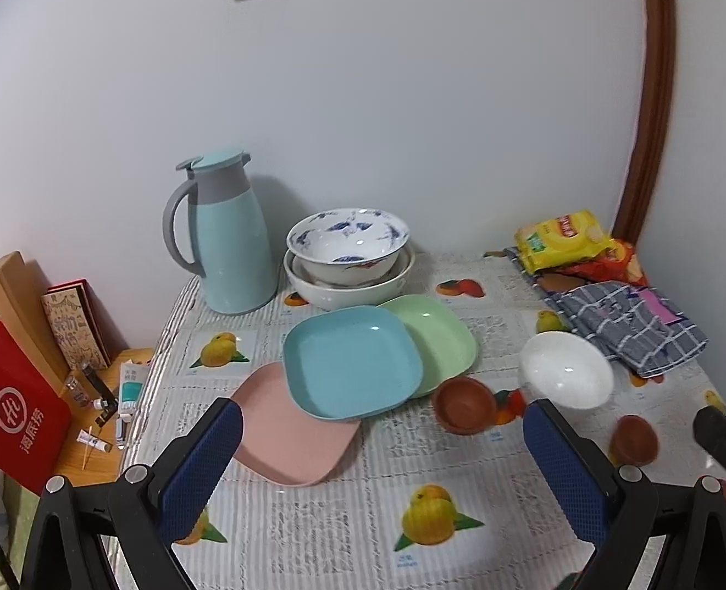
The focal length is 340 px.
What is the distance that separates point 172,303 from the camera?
2.101ft

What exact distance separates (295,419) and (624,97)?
862mm

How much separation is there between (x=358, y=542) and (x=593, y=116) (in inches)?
31.74

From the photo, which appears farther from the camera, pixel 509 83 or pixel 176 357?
pixel 509 83

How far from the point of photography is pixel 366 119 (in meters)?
0.50

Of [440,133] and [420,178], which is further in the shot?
[420,178]

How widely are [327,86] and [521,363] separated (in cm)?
47.9

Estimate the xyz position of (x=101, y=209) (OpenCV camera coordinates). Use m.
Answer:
(-0.511, -0.169, 0.496)

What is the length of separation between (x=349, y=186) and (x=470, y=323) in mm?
303

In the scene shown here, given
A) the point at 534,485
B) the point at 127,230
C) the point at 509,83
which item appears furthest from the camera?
the point at 127,230

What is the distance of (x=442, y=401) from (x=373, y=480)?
0.12 meters

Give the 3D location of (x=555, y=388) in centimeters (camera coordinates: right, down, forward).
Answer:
(24.7, 12.0, 37.3)

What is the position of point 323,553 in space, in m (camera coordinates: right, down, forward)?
(-0.040, 0.231, 0.237)

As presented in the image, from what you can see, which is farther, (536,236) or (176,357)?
(536,236)

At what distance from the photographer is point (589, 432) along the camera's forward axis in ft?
1.03

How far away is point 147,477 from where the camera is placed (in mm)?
63

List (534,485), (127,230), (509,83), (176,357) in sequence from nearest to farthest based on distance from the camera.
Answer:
1. (534,485)
2. (176,357)
3. (509,83)
4. (127,230)

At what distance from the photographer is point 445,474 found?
300 millimetres

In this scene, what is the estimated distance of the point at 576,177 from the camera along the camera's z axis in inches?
23.13

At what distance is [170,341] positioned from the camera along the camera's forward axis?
0.46 m

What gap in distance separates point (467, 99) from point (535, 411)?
1.812 feet

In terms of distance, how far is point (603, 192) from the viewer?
24.09 inches

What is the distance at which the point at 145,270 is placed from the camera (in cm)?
58.8
